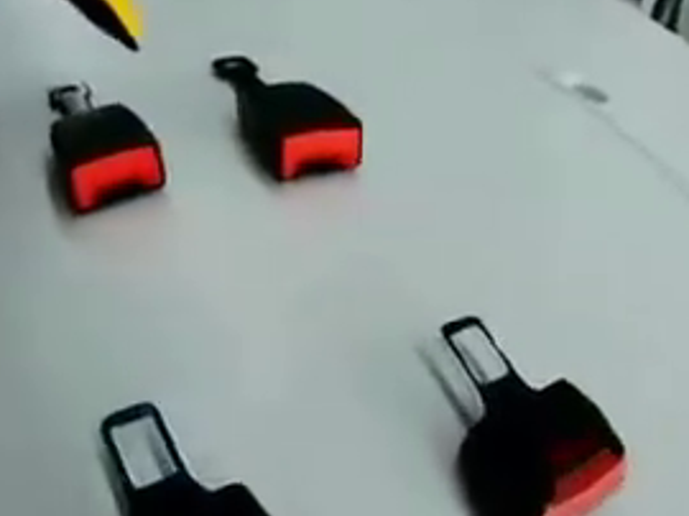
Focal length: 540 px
What is the distance between the camera and the point at 435,215?
A) 130 mm
B) 267 mm

B) 267 mm

please estimate depth for the point at 394,83
A) 206 mm
B) 674 mm
C) 372 mm

C) 372 mm

Seen from the camera, which is farther off, the point at 506,272 or the point at 636,236?
A) the point at 506,272
B) the point at 636,236

B) the point at 636,236

